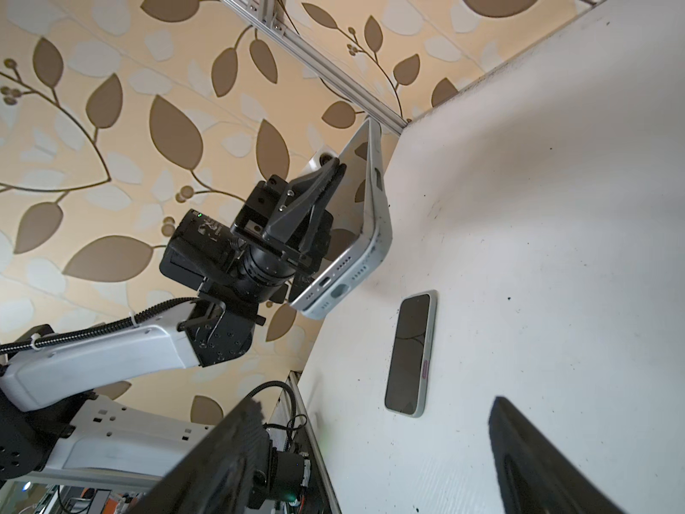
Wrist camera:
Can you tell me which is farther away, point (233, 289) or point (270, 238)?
point (233, 289)
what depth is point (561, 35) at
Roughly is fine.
approx. 14 in
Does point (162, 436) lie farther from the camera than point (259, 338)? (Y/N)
N
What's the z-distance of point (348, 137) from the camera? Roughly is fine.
approx. 32 in
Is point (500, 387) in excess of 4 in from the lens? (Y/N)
Y
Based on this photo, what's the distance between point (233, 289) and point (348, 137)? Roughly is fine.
approx. 24 in
